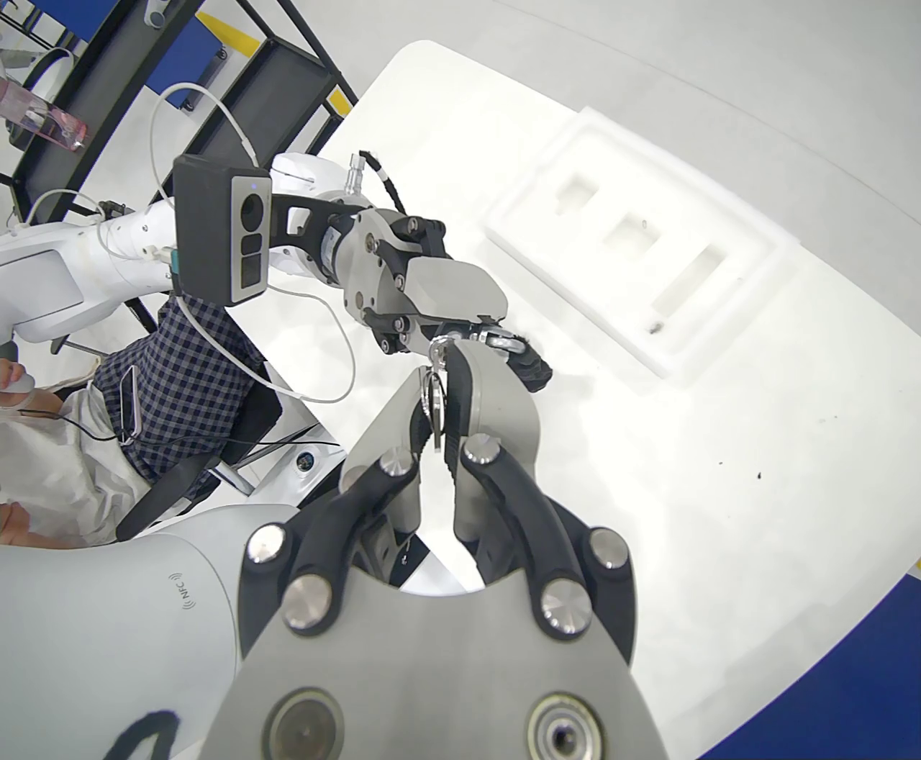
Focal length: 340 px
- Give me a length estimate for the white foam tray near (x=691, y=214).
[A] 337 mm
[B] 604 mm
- A
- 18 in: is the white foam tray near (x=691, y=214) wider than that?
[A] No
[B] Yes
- A
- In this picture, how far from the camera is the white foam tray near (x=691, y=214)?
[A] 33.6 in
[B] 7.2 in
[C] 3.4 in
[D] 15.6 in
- D
